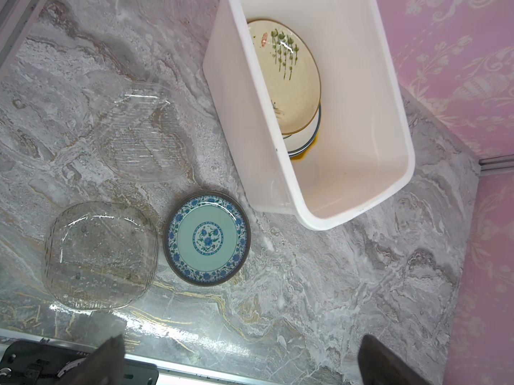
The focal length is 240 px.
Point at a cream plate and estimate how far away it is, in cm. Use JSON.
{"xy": [285, 58], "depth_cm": 42.7}
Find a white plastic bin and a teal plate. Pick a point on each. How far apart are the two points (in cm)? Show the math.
White plastic bin: at (357, 165), depth ≈ 43.3 cm
Teal plate: at (206, 238), depth ≈ 41.9 cm
Difference across the image ≈ 29.4 cm
Depth difference = 43.3 - 41.9 = 1.4 cm
Straight-line distance = sqrt(difference across the image^2 + depth difference^2) = sqrt(29.4^2 + 1.4^2) = 29.4 cm
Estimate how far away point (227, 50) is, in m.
0.307
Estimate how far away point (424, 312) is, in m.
0.646
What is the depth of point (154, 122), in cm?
39.3
